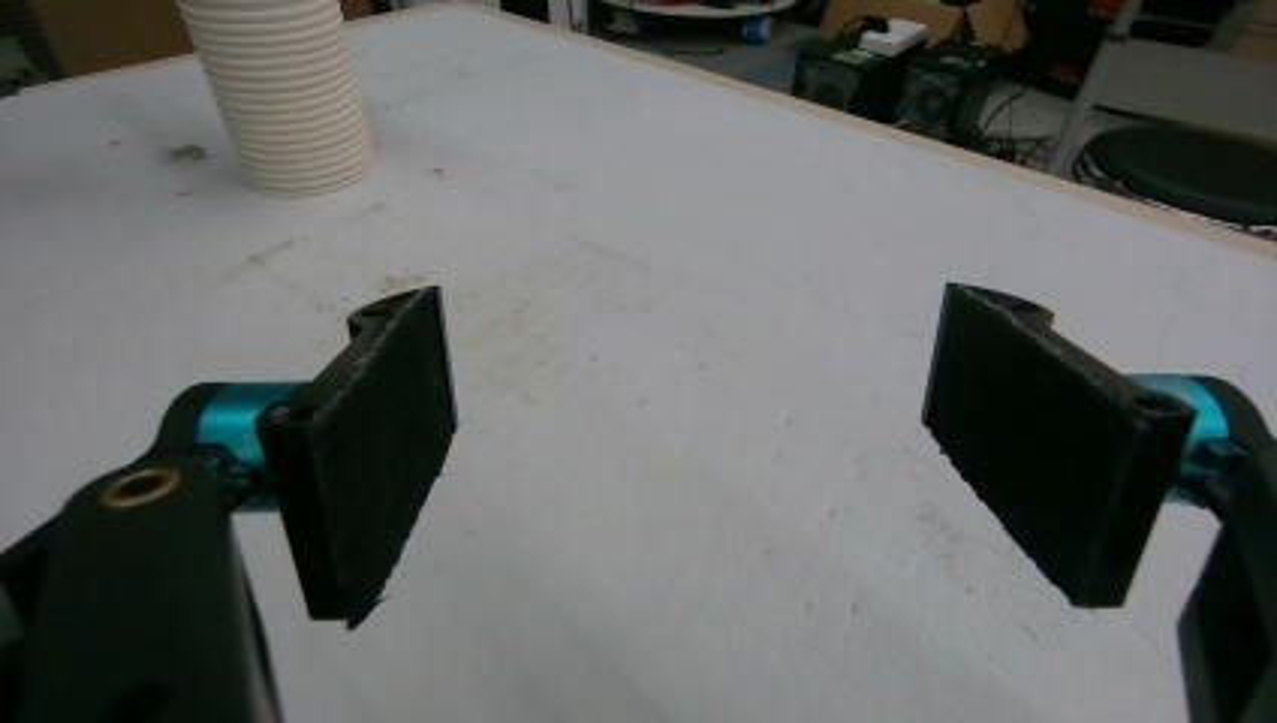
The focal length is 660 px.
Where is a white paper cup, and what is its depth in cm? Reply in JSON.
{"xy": [272, 52], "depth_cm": 32.2}
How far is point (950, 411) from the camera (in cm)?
10.8
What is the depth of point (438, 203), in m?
0.36
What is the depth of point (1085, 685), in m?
0.18
